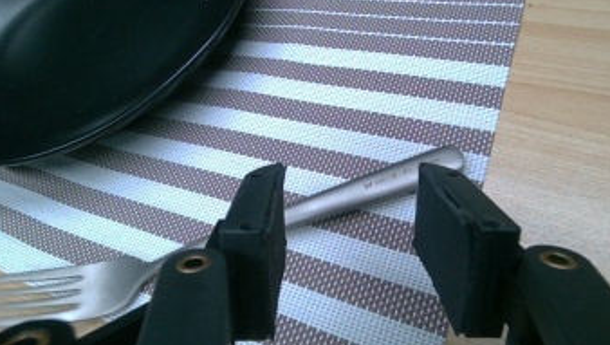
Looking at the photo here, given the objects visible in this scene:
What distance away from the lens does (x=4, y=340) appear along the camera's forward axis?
2.17 inches

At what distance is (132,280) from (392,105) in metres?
0.130

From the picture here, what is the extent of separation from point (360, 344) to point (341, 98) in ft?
0.335

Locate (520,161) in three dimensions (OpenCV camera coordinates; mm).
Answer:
(80, -4, 141)

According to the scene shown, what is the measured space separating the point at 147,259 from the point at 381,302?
0.097 m

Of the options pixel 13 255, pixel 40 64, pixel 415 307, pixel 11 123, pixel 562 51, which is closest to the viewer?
pixel 415 307

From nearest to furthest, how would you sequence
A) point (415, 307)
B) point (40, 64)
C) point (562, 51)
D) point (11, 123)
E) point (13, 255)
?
point (415, 307), point (562, 51), point (13, 255), point (11, 123), point (40, 64)

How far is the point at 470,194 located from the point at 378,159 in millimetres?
77

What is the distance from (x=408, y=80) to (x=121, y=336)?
0.147 metres

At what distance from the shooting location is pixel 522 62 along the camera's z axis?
0.161m

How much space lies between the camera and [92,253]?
172 millimetres

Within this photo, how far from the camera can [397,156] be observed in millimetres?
155

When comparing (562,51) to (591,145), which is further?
(562,51)

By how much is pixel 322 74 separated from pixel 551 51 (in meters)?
0.099

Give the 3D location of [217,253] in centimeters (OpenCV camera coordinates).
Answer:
(-1.5, 1.4, 7.0)

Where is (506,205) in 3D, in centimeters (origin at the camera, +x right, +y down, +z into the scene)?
(7.1, 1.1, 13.5)

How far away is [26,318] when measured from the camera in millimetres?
165

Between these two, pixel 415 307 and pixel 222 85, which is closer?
pixel 415 307

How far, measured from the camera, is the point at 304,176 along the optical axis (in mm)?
162

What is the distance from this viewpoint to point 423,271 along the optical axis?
0.132 meters

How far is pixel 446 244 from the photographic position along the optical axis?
0.260 ft

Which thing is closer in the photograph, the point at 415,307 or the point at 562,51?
the point at 415,307

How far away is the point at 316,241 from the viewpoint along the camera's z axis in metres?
0.147
